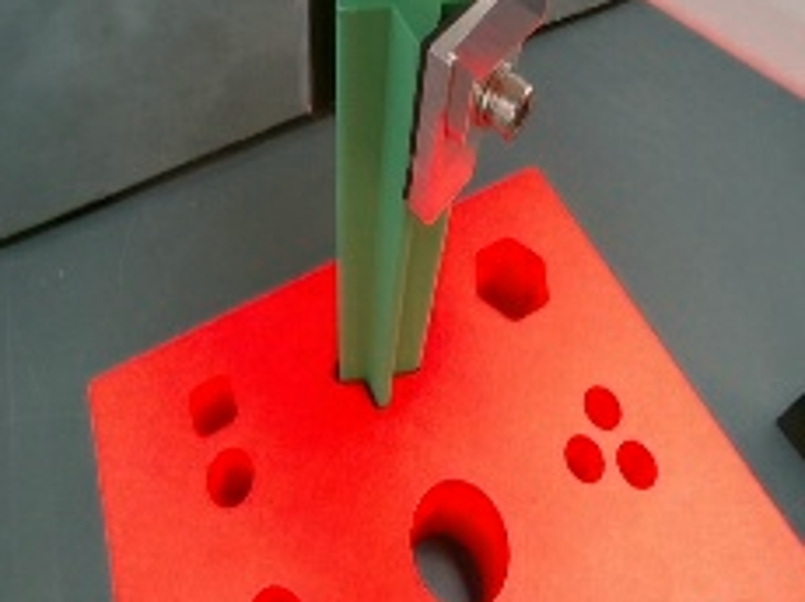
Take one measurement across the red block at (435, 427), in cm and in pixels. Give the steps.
True span ≈ 25.2 cm
Edge pixels: (92, 427), (719, 427)
Apparent span = 719 - 92 = 627 px
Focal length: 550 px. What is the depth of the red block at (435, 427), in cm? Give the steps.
Distance = focal length · true span / apparent span = 550 · 25.2 / 627 = 22.1 cm
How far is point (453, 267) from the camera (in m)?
0.256
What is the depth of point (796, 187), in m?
0.343
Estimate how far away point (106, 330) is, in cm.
30.1
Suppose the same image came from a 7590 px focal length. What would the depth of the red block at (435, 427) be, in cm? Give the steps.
Distance = focal length · true span / apparent span = 7590 · 25.2 / 627 = 305.1 cm
